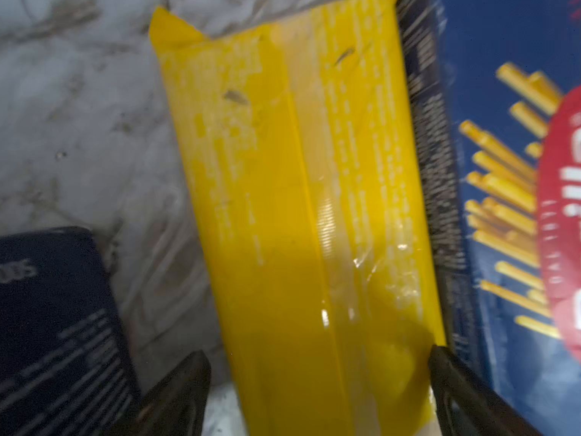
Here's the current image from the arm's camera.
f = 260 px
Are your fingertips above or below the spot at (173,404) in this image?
above
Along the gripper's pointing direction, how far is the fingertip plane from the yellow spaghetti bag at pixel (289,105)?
2.1 cm
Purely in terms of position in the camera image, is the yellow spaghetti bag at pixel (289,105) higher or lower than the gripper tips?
higher
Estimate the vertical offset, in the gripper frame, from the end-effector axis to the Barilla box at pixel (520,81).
up 8.7 cm
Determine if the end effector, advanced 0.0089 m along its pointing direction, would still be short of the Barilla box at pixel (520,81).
yep
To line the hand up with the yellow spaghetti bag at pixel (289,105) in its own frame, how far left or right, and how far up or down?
left 0.9 cm, then up 8.1 cm
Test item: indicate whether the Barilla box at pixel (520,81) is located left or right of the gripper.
right
